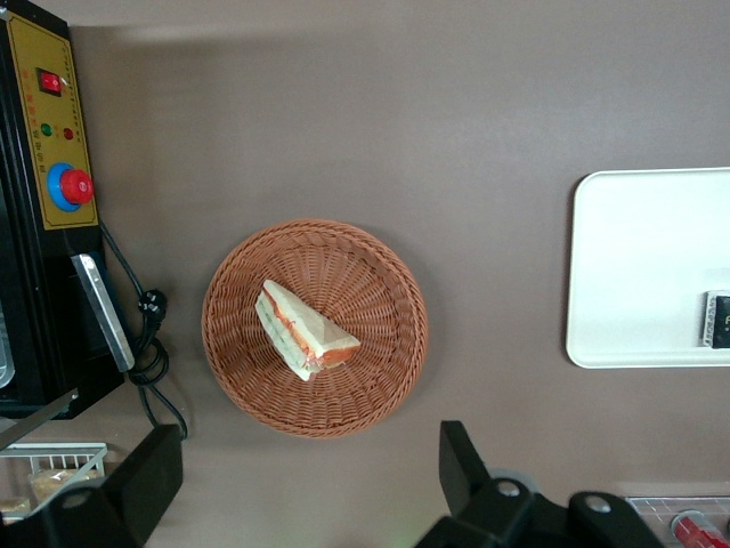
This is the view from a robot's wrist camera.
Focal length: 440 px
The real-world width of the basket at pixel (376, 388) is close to 0.30 m.
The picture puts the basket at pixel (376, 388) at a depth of 0.61 m.
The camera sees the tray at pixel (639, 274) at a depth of 0.59 m.
